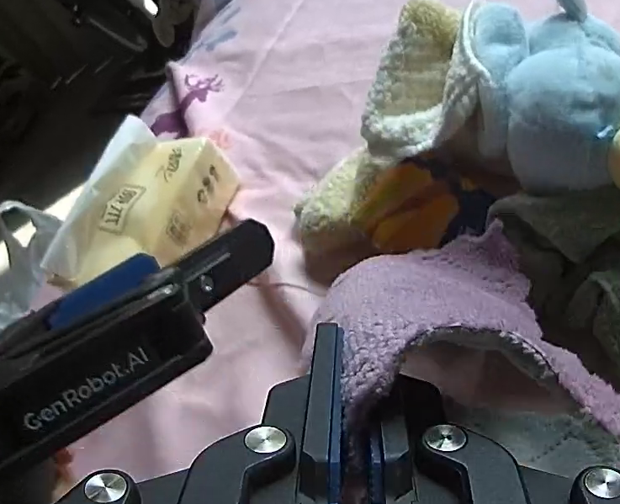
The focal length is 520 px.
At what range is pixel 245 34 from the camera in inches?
18.78

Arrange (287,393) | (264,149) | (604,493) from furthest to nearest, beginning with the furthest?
(264,149) > (287,393) > (604,493)

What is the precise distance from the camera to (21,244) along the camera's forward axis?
88.1 centimetres

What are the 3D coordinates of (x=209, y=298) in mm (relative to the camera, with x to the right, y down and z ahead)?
(-30, 14, 153)

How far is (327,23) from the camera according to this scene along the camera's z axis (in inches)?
16.64

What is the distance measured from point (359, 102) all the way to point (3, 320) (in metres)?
0.73

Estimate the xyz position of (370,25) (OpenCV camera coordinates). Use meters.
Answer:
(0.047, -0.182, 0.389)

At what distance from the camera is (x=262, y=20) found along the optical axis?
1.569 ft

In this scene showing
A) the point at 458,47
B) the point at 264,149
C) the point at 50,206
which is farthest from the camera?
the point at 50,206

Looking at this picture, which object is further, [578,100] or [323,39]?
[323,39]

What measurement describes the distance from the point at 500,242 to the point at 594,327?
1.95 inches

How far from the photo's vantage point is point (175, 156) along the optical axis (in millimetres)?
326

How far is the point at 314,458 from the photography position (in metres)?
0.08

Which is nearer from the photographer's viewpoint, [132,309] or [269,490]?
[269,490]

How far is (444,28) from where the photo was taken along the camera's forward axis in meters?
0.22

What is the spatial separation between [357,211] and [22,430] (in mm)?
186

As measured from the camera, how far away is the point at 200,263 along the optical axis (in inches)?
6.19

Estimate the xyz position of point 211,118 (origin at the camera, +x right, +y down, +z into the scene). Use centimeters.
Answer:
(-8.1, -10.7, 40.7)

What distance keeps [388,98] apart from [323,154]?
118mm

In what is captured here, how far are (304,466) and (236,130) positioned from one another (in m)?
0.34

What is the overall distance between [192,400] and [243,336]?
4.7cm

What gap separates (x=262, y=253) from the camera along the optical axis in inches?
7.01

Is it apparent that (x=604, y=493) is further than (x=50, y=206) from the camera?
No
